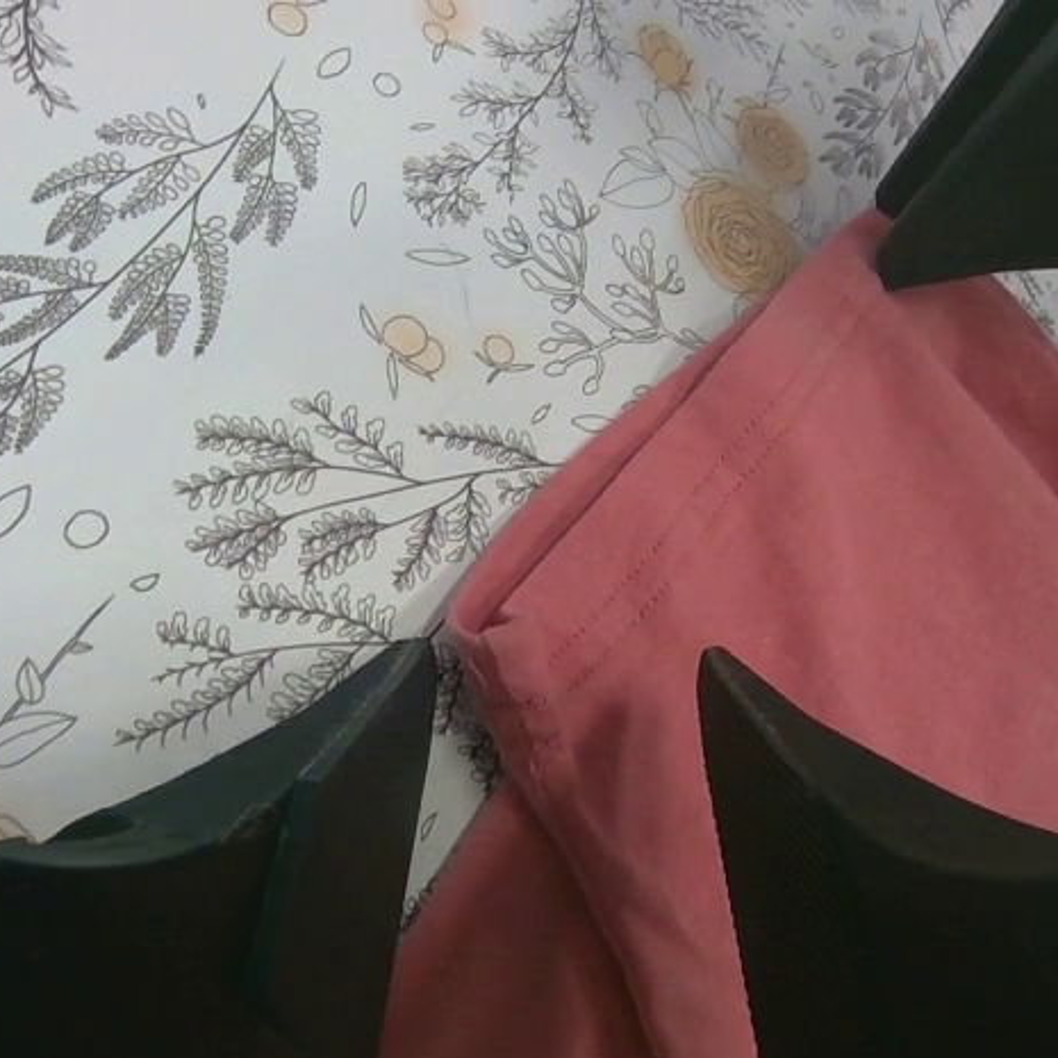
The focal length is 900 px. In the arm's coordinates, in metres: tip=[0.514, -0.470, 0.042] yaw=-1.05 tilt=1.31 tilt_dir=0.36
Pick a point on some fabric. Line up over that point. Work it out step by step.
Fabric: at (881, 499)
Going straight down, the gripper lands at: (549, 666)
Offset right in the picture ≈ 0.083 m
Offset up in the picture ≈ 0.049 m
Picture right, in the arm's axes = (cos(yaw), sin(yaw)) = (cos(-1.05), sin(-1.05)) = (0.498, -0.867)
Picture up, in the arm's axes = (-sin(yaw), cos(yaw)) = (0.867, 0.498)
Move = offset right · picture right + offset up · picture up = 0.083 · (0.498, -0.867) + 0.049 · (0.867, 0.498) = (0.084, -0.048) m
Goal = tip + move = (0.514, -0.470) + (0.084, -0.048) = (0.598, -0.518) m
Distance to move = √(0.084² + (-0.048)²) = 0.097 m
Lined up before moving (within 0.02 m)? 0.097 ≥ 0.02, so no
